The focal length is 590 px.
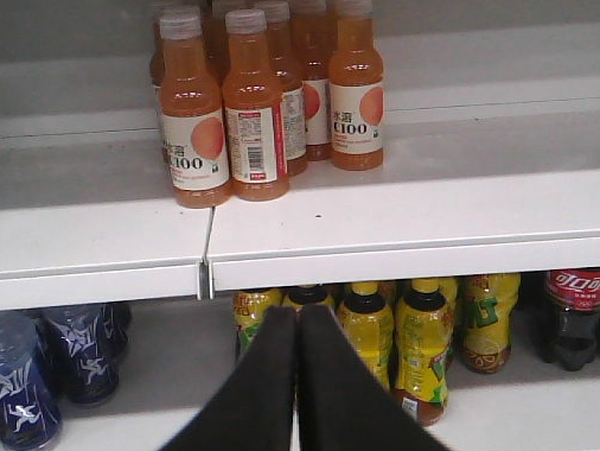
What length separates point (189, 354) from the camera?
0.881 meters

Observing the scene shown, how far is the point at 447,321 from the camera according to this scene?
0.683 metres

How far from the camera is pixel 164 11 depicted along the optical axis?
1.869ft

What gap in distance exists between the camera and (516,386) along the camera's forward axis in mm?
787

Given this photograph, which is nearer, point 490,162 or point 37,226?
point 37,226

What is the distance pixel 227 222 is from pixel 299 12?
0.259 metres

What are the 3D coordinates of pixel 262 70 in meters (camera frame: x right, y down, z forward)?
(-0.038, -0.158, 0.592)

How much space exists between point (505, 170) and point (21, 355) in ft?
1.943

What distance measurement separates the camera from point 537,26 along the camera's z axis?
79.5 cm

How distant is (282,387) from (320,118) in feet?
2.122

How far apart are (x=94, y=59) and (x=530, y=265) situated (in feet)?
1.986

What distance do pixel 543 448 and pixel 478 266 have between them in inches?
11.51

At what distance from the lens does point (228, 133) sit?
629 millimetres

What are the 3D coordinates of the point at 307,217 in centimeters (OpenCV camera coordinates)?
(0.7, -0.8, 60.6)

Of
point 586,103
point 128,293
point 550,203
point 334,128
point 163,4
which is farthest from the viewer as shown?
point 586,103

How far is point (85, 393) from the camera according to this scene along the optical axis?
30.77 inches

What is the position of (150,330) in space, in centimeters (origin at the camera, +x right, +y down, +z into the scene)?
(-23.6, 16.5, 93.0)

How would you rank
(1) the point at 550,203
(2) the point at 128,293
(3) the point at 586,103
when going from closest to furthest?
(2) the point at 128,293 < (1) the point at 550,203 < (3) the point at 586,103

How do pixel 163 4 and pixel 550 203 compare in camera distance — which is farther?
pixel 163 4

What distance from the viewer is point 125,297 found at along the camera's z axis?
545 millimetres

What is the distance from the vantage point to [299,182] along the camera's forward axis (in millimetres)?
685

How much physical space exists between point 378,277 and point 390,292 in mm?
143

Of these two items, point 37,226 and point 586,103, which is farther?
point 586,103
